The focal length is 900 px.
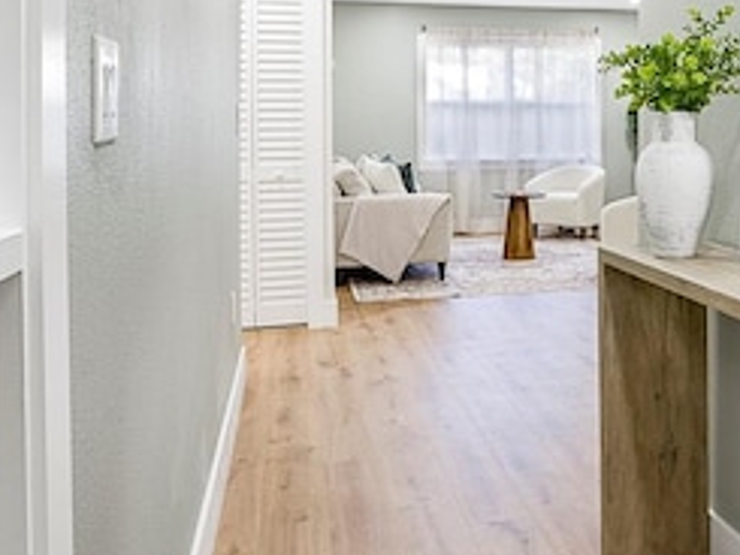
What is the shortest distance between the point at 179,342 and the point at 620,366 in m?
1.01

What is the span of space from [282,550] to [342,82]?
281 inches

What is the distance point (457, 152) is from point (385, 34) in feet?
4.66

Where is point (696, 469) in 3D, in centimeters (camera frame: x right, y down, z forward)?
(83, 48, 226)

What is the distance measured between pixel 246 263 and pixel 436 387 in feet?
5.03

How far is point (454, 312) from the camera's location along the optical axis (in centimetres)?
557

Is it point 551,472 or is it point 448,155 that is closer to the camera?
point 551,472

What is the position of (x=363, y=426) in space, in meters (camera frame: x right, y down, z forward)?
(0.01, 0.54, 3.56)

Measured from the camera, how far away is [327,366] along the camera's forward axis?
4.44 m

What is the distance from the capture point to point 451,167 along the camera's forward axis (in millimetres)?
9338

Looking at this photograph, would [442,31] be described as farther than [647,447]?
Yes

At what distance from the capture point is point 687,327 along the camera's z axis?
2.21 meters

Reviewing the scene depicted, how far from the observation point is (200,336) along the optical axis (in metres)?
2.52

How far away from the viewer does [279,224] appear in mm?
5067

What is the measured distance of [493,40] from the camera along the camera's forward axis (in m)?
9.17

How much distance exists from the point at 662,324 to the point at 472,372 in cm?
206

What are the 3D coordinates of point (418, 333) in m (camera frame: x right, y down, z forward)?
(0.29, 0.29, 5.06)

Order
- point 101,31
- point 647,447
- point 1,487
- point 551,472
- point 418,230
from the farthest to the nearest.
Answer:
point 418,230 > point 551,472 > point 647,447 > point 101,31 > point 1,487

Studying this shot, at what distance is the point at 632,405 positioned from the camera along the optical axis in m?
2.21

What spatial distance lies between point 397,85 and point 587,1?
2.14 metres

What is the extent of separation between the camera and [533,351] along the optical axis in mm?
4540

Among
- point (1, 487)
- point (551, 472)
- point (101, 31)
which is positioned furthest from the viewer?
point (551, 472)

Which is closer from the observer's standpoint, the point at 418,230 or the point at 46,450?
the point at 46,450
